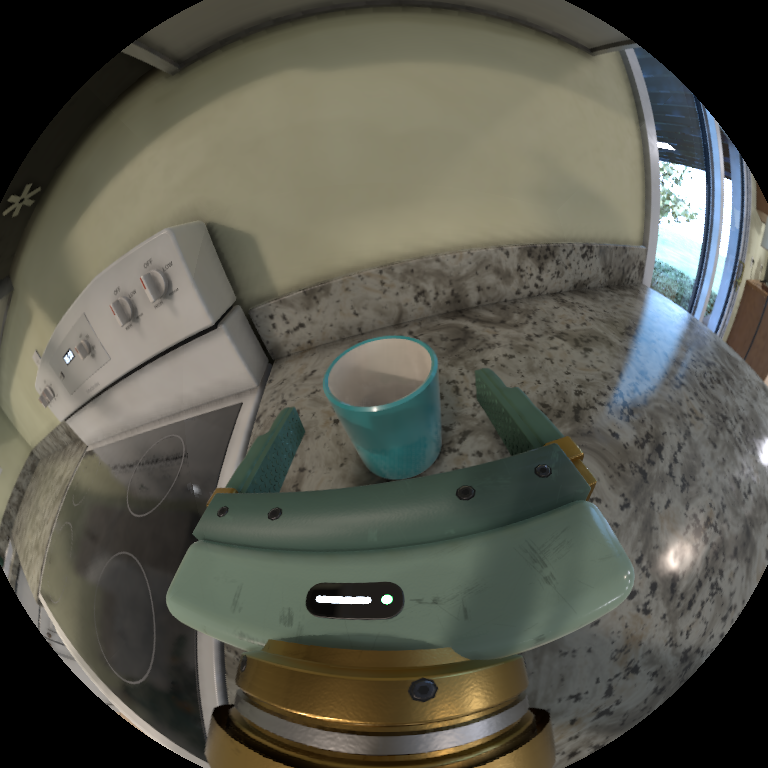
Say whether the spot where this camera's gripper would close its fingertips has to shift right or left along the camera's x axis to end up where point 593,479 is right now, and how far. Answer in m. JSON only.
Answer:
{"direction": "right", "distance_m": 0.063}

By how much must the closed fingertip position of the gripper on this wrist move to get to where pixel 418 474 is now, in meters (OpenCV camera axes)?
(0.029, 0.065, 0.053)

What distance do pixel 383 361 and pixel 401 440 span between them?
75mm

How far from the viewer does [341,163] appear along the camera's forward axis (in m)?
0.250

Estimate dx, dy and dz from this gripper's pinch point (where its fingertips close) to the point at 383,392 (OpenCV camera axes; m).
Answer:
(-0.001, -0.004, 0.082)

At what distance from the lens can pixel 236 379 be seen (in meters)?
0.343

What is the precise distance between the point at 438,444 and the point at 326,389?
0.101 meters

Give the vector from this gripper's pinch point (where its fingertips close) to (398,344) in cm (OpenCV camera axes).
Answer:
(1.1, -4.3, 4.7)

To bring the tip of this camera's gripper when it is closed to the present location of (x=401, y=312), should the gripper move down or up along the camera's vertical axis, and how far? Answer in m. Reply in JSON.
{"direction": "up", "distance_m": 0.123}

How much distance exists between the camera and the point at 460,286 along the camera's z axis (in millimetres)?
371

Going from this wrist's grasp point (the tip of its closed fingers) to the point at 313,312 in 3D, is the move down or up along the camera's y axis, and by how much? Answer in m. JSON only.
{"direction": "up", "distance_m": 0.120}

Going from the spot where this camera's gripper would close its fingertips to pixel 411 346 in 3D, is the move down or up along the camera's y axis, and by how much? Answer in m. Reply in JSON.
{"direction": "up", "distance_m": 0.040}

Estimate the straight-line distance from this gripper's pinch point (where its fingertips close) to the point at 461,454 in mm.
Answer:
101

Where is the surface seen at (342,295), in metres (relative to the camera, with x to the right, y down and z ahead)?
(-0.061, -0.130, 0.358)

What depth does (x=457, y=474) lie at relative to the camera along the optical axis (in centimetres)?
6.1

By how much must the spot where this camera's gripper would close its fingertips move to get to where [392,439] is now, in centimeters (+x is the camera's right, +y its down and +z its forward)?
(0.5, 2.4, 1.0)

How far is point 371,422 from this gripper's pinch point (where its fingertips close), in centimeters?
1.4

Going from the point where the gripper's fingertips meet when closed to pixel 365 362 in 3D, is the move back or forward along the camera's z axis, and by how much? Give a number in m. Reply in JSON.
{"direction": "forward", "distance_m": 0.058}

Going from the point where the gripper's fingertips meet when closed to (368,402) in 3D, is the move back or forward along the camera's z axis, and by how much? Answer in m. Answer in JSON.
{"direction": "forward", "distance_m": 0.080}

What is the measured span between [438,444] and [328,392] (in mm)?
99
